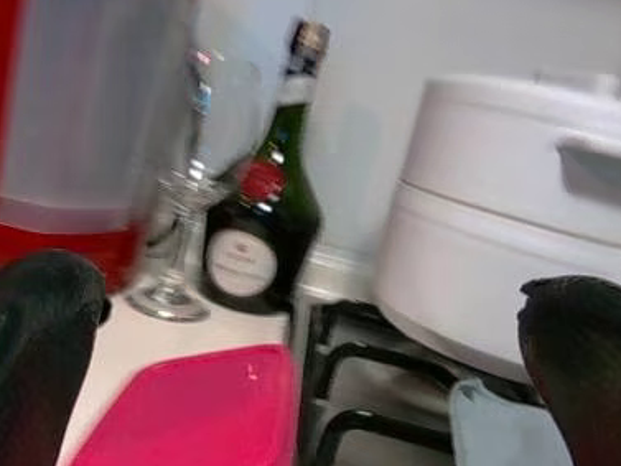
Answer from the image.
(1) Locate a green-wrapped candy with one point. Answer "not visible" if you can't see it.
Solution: not visible
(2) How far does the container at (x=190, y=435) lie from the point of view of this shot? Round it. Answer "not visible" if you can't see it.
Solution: 19 cm
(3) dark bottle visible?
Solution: Yes
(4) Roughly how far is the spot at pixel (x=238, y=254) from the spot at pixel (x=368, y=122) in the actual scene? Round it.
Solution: 20 cm
